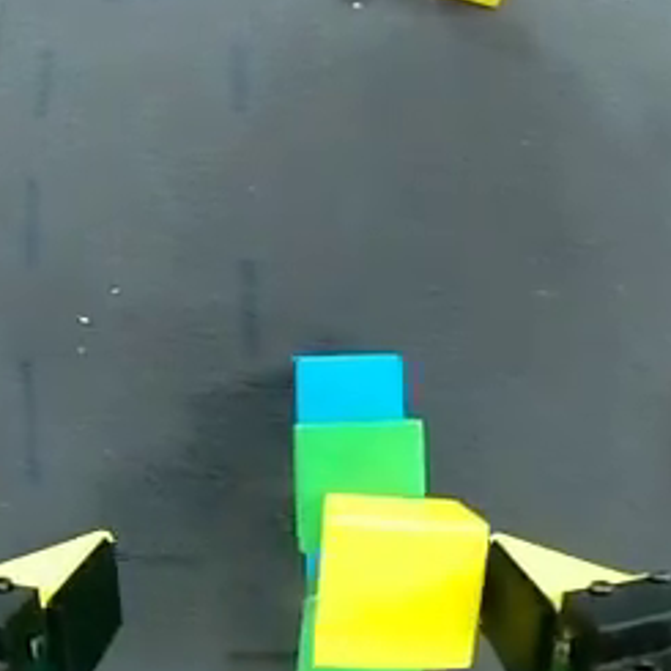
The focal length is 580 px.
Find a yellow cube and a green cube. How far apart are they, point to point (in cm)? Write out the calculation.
Yellow cube: at (401, 562), depth ≈ 9.8 cm
Green cube: at (340, 456), depth ≈ 13.1 cm
Offset in the image plane ≈ 1.6 cm
Depth offset = 13.1 − 9.8 = 3.3 cm
Straight-line distance = √(offset in the image plane² + depth offset²) = √(1.6² + 3.3²) = 3.7 cm
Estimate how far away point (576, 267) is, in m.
0.20
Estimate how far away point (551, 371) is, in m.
0.19
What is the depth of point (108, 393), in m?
0.19
